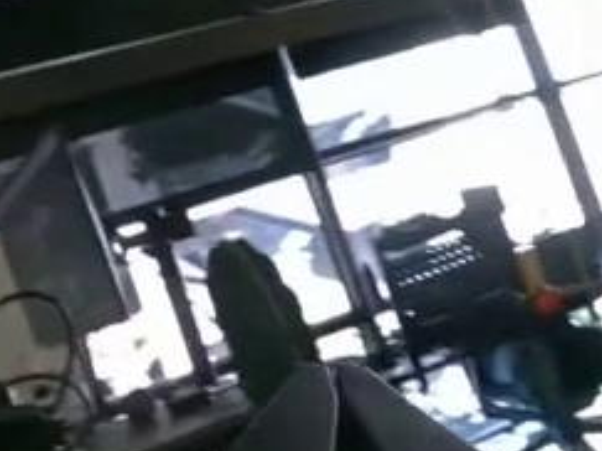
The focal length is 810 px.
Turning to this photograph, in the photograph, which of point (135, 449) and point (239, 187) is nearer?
point (135, 449)

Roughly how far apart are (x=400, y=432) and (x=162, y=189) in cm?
371.4

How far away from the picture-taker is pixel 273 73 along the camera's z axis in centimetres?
397.8

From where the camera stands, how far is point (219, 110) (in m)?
3.875

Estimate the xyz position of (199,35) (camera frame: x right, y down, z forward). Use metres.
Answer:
(-0.486, -0.895, 3.824)

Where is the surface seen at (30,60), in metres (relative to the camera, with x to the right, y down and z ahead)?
(-1.207, -0.732, 3.549)

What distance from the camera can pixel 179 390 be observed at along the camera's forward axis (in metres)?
1.645

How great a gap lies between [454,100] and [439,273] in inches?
70.57

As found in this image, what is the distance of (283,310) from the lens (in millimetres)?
629

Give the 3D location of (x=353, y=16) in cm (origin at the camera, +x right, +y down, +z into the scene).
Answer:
(25.8, -105.5, 412.4)

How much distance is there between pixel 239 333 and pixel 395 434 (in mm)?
562

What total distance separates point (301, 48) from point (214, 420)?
3004 mm

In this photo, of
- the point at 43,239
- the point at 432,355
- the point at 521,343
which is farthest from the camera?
the point at 521,343

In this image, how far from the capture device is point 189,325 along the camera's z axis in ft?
5.627

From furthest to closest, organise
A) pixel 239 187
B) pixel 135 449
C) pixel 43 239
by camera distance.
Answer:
1. pixel 239 187
2. pixel 43 239
3. pixel 135 449

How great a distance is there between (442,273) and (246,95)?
5.305 ft

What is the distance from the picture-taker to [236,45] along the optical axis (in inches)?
152.76

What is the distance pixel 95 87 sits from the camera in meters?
3.643

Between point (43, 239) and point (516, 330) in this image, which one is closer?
point (43, 239)

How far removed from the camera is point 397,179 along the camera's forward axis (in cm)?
411.6

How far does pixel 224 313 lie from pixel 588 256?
2568mm

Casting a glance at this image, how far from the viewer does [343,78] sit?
410.2 cm
